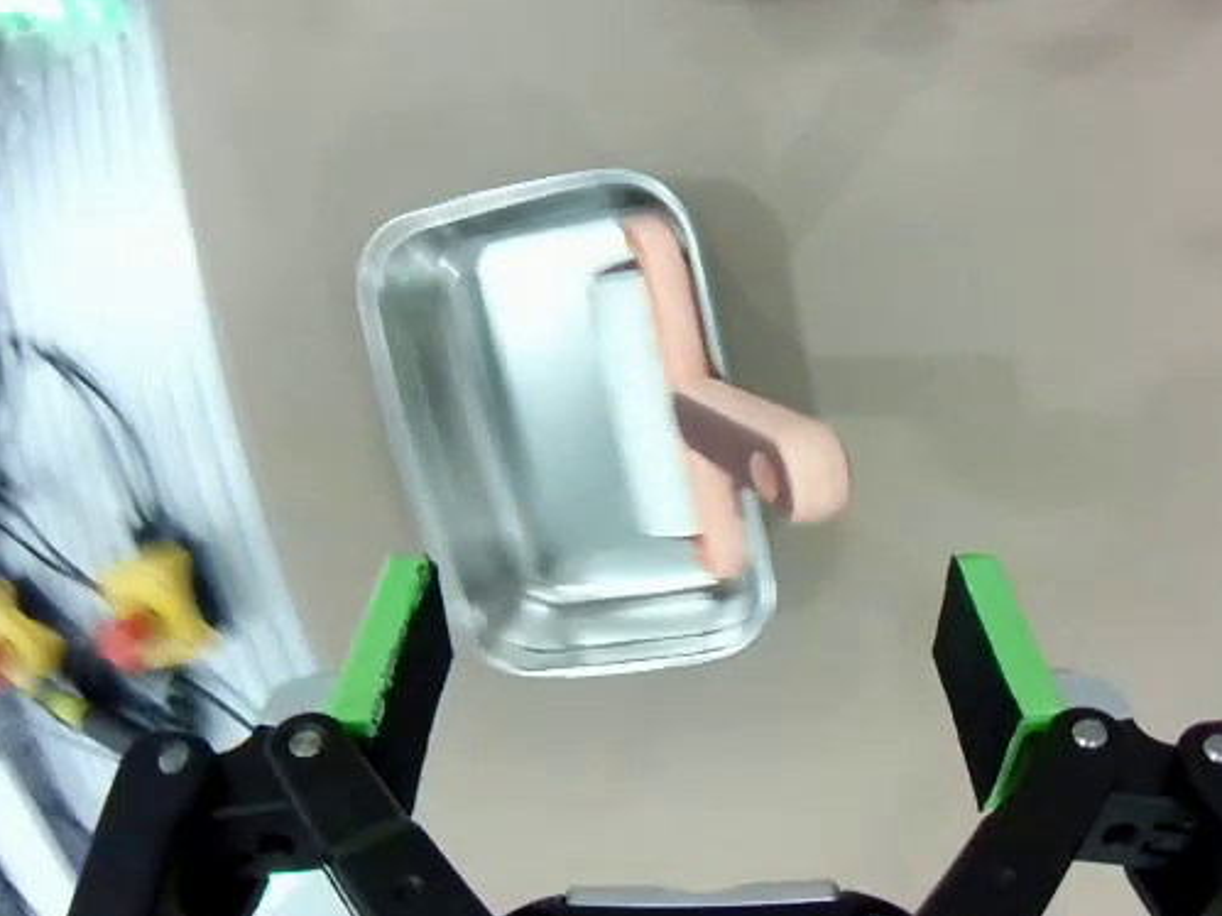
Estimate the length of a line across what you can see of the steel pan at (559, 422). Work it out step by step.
Actual size ~ 18.9 cm
Edges: (507, 188), (619, 670)
Size in pixels = sqrt((619 - 507)**2 + (670 - 188)**2) = 495 px
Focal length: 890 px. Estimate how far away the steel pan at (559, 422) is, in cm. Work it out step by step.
Depth = focal length * actual size / size in pixels = 890 * 18.9 / 495 = 34.0 cm
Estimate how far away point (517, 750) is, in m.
0.413
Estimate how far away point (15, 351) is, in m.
0.573
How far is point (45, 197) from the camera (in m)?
0.545
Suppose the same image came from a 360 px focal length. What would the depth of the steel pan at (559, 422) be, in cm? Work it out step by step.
Depth = focal length * actual size / size in pixels = 360 * 18.9 / 495 = 13.7 cm
